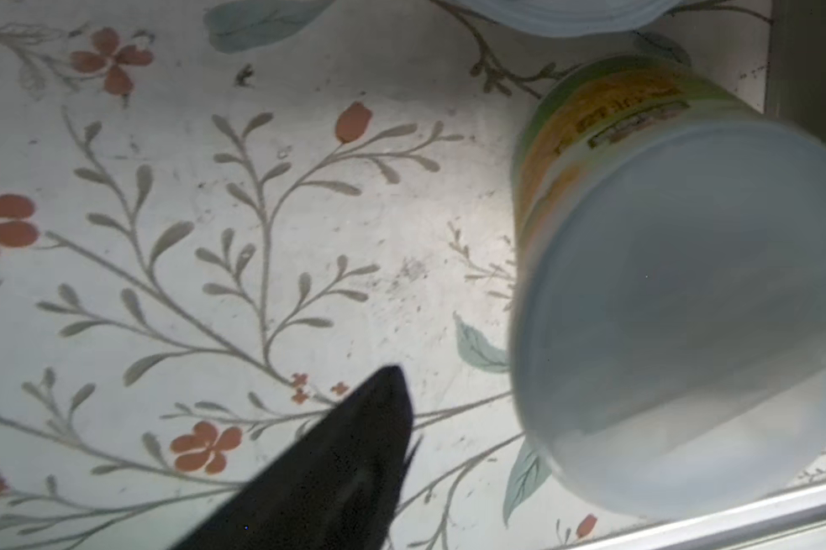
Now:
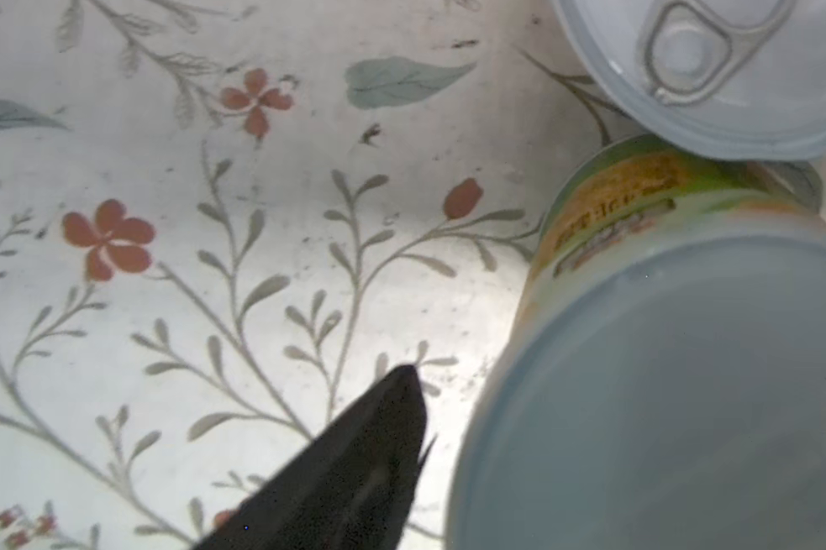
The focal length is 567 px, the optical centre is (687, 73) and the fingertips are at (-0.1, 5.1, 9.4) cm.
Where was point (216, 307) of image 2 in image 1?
[122, 263]
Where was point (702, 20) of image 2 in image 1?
out of view
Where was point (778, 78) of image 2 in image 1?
out of view
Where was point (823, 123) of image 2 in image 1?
out of view
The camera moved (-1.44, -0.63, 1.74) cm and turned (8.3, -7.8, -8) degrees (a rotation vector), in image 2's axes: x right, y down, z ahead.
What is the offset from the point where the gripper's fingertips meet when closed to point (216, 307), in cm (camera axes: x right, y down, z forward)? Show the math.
Same point in image 1: (122, 263)
Lens distortion: small
Without the rotation = (122, 263) rotated by (-8.3, 7.8, 8) degrees = (213, 258)
Disparity in y = 258 - 307 = -49 px
Pixels from centre = 258 - 73 = 185 px
Depth = (focal length * move down - pixels from centre * move ahead) / disparity = (567 * (-0.63) - 185 * 1.74) / (-49) = (-357.21 - 321.9) / (-49) = -679.11 / (-49) = 13.9 cm
Right of the camera: about -11.6 cm
Down from the camera: about 5.4 cm
Offset = (right, down, depth) - fingertips = (-11.6, 5.4, 13.9) - (-0.1, 5.1, 9.4) = (-11.5, 0.3, 4.5) cm
Between the fingers? no
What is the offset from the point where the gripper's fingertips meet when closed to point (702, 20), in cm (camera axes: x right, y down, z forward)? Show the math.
Same point in image 1: out of view, so can't triangulate
Depth: about 9.6 cm
Right of the camera = (x - centre x) * depth / focal length = (702 - 687) * 9.6 / 567 = 0.3 cm
Down from the camera = (y - centre y) * depth / focal length = (20 - 73) * 9.6 / 567 = -0.9 cm
Offset = (right, down, depth) - fingertips = (0.3, -0.9, 9.6) - (-0.1, 5.1, 9.4) = (0.4, -6.0, 0.2) cm
Between the fingers? no
